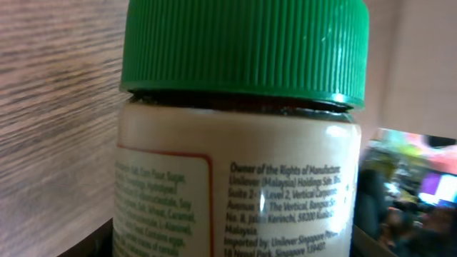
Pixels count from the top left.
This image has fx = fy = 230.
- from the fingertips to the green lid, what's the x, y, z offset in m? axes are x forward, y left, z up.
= -0.047, -0.009, 0.051
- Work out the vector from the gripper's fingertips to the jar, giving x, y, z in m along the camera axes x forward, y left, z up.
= -0.047, -0.004, 0.046
